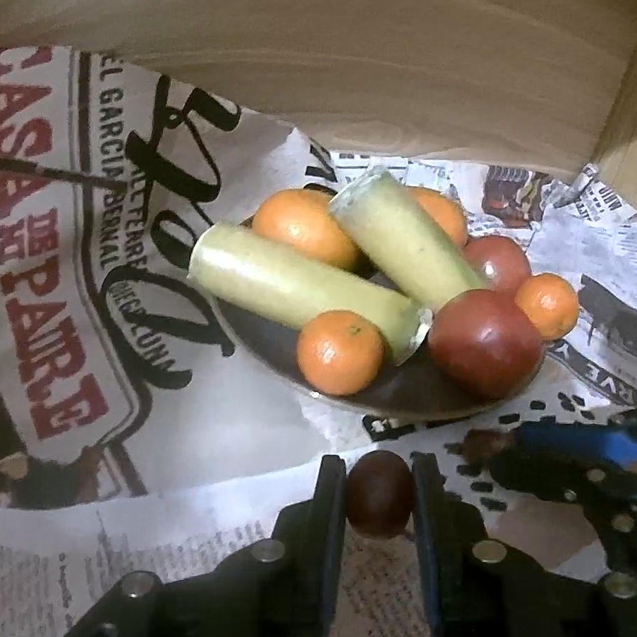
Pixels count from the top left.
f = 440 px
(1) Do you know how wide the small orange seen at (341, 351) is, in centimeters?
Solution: 3.5 cm
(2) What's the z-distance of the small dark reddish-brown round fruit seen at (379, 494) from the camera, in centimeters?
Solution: 11.0 cm
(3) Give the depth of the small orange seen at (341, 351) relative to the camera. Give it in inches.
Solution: 6.4 in
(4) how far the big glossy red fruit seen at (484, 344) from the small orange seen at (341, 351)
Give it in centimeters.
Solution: 5.8 cm
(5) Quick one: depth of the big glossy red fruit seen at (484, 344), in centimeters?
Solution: 17.3 cm
